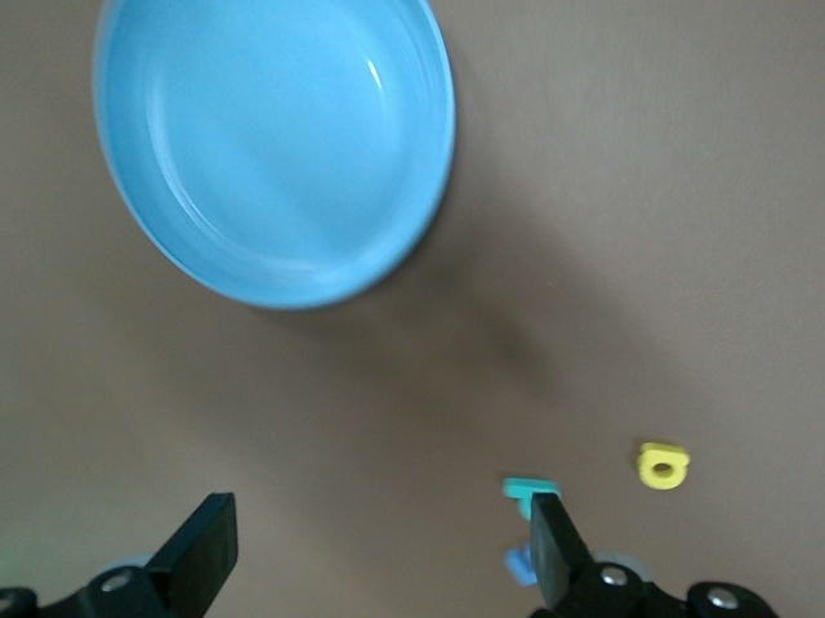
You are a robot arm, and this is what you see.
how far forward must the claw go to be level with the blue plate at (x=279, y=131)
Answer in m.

It's 0.122 meters.

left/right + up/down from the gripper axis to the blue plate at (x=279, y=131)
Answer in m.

Move 0.065 meters left and 0.152 meters up.

